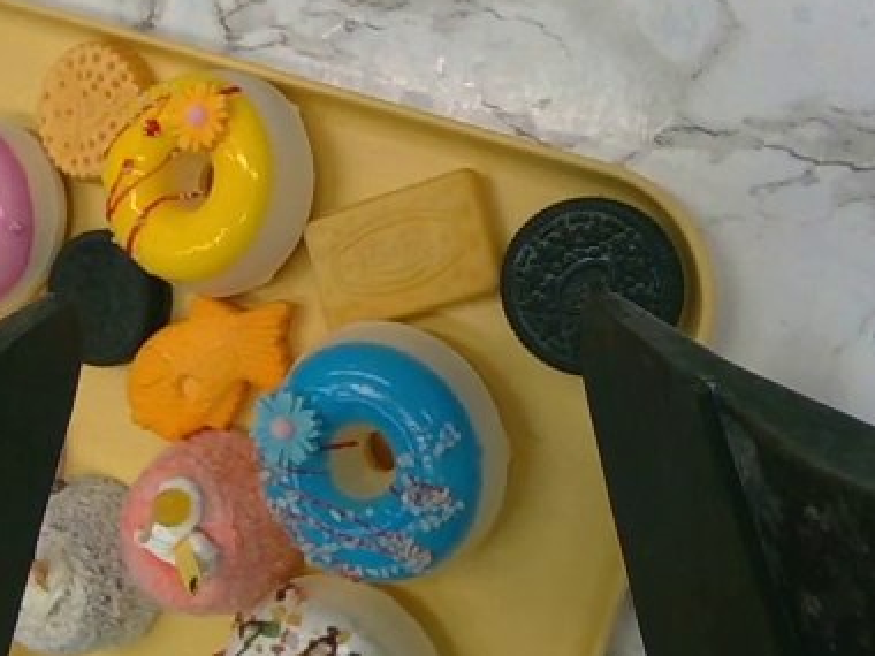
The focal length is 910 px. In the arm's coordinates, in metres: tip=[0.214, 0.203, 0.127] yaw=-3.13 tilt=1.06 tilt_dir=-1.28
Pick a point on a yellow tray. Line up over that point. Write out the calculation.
Yellow tray: at (521, 618)
Going straight down, the gripper lands at: (510, 311)
Gap right in the picture ≈ -0.005 m
Gap up in the picture ≈ -0.083 m
Picture right, in the arm's axes = (cos(yaw), sin(yaw)) = (cos(-3.13), sin(-3.13)) = (-1.000, -0.012)
Picture up, in the arm's axes = (-sin(yaw), cos(yaw)) = (0.012, -1.000)
Move = gap right × picture right + gap up × picture up = -0.005 × (-1.000, -0.012) + (-0.083) × (0.012, -1.000) = (0.004, 0.083) m
New position = tip + move = (0.214, 0.203) + (0.004, 0.083) = (0.218, 0.286) m
Distance to move = √(0.004² + 0.083²) = 0.083 m
Lined up to begin with (within 0.02 m)? 0.083 ≥ 0.02, so no
